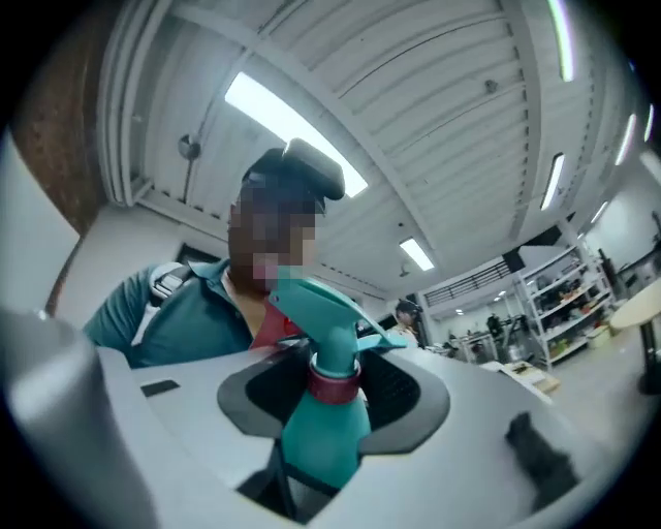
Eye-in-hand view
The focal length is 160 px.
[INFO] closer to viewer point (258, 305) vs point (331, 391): point (331, 391)
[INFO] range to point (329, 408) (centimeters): 7.1
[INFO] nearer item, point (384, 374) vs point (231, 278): point (384, 374)
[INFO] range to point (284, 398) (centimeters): 6.7
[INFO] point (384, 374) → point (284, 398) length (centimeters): 5.5
